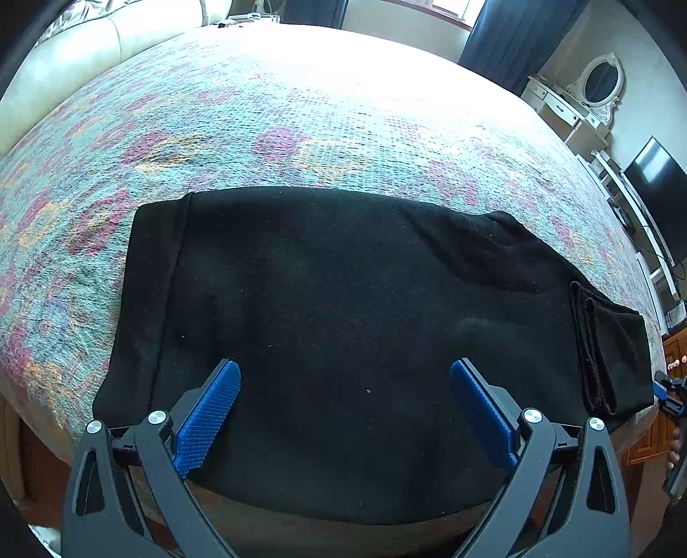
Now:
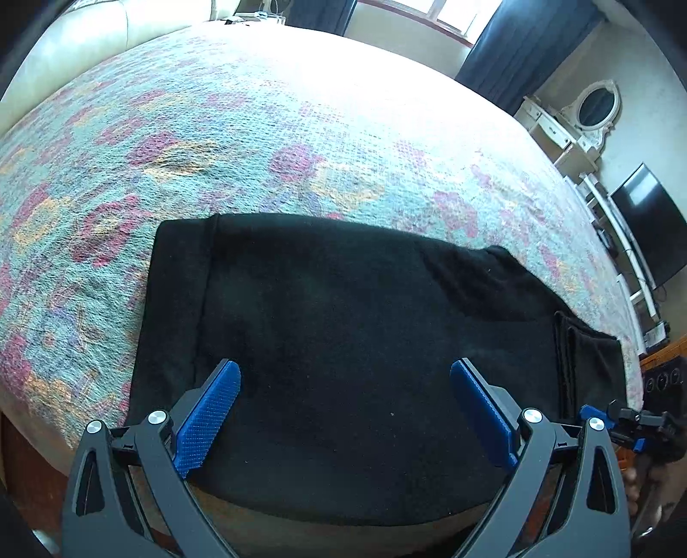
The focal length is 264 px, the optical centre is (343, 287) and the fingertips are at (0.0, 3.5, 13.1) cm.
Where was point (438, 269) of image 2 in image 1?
[430, 235]
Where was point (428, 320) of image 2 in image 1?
[421, 291]
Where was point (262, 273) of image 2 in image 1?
[236, 247]
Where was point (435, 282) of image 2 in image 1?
[427, 249]
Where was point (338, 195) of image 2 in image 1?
[321, 169]
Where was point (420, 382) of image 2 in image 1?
[415, 363]
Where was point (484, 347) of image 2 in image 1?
[489, 319]
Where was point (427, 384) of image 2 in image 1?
[422, 365]
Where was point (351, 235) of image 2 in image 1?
[331, 203]
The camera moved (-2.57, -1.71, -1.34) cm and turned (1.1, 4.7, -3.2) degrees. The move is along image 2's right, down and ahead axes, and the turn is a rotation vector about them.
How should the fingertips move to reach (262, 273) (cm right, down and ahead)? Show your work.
Same point in image 1: (236, 247)
Lens distortion: too large to triangulate
Depth by eye ≈ 14.3 cm
Right of the camera ≈ -4.6 cm
Down from the camera ≈ -0.8 cm
From the fingertips = (right, down, depth) - fingertips = (-4.6, -0.8, 14.3) - (0.0, 3.5, 13.1) = (-4.6, -4.3, 1.2) cm
Between the fingers? no
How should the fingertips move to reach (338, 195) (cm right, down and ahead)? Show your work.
Same point in image 1: (321, 169)
Lens distortion: small
Without the rotation = (321, 169) rotated by (-1.1, -4.7, 3.2) degrees = (306, 172)
Parallax in x = 306 - 338 = -32 px
Pixels from centre = 306 - 343 = -37 px
Depth = (focal length · move right - pixels from centre · move ahead) / parallax = (264 · (-2.57) - (-37) · (-1.34)) / (-32) = (-678.48 - 49.58) / (-32) = -728.06 / (-32) = 22.8 cm
Right of the camera ≈ -0.5 cm
Down from the camera ≈ -8.2 cm
From the fingertips = (right, down, depth) - fingertips = (-0.5, -8.2, 22.8) - (0.0, 3.5, 13.1) = (-0.5, -11.7, 9.7) cm
Between the fingers? no
